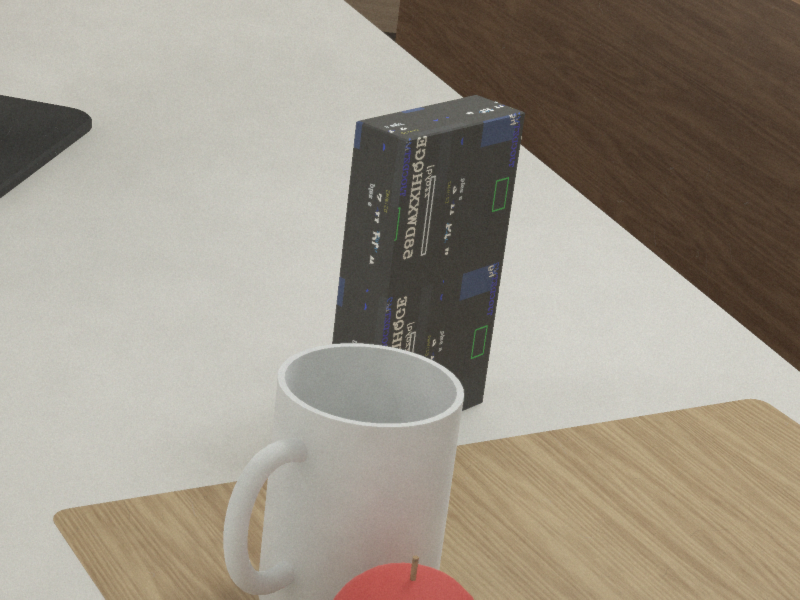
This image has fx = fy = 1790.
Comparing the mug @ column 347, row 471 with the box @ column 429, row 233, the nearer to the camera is the mug.
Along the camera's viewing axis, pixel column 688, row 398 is 1033 mm out.
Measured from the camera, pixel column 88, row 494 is 856 mm away.
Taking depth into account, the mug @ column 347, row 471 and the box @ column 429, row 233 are 202 mm apart.
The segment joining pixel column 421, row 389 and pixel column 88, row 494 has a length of 179 mm.
